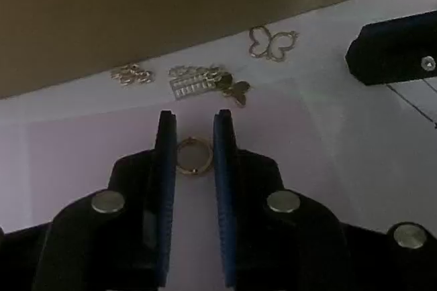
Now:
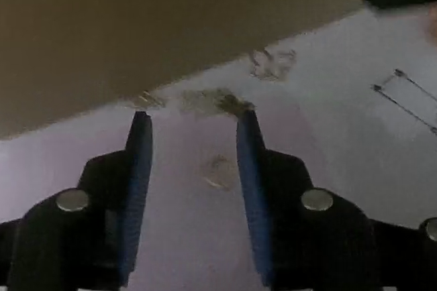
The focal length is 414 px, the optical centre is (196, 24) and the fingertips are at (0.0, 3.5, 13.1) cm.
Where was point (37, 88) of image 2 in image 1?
[19, 51]
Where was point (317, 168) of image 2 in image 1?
[313, 161]
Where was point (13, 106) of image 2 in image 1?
out of view
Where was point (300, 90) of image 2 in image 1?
[301, 74]
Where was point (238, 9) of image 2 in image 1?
out of view
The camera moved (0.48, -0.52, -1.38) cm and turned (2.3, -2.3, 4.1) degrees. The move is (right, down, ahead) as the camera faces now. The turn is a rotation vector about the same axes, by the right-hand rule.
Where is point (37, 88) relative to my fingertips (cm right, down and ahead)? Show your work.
Same point in image 1: (19, 51)
Lens distortion: too large to triangulate
Depth by eye ~ 13.6 cm
Right of the camera ~ -5.6 cm
Down from the camera ~ 2.3 cm
Offset = (right, down, depth) - fingertips = (-5.6, 2.3, 13.6) - (0.0, 3.5, 13.1) = (-5.6, -1.2, 0.5) cm
Would the fingertips close on that exact spot? no
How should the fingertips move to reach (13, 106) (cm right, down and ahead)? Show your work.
Same point in image 1: out of view, so can't triangulate
Depth by eye ~ 13.6 cm
Right of the camera ~ -6.6 cm
Down from the camera ~ 3.0 cm
Offset = (right, down, depth) - fingertips = (-6.6, 3.0, 13.6) - (0.0, 3.5, 13.1) = (-6.6, -0.5, 0.5) cm
Would the fingertips close on that exact spot? no
